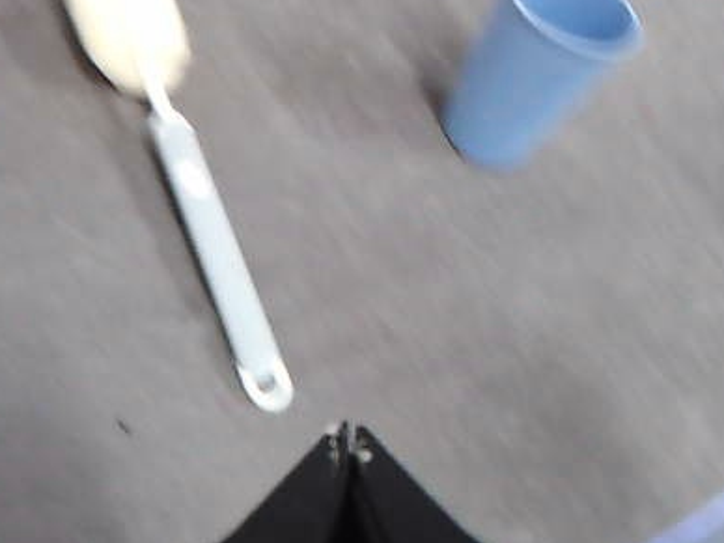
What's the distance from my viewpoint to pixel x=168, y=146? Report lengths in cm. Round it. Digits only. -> 41
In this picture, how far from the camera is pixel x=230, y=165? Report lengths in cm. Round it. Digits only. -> 45
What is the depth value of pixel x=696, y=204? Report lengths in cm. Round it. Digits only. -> 57
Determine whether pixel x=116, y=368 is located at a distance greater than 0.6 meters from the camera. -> no
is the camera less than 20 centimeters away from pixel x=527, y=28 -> no
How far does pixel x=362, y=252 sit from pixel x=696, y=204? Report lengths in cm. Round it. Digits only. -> 26
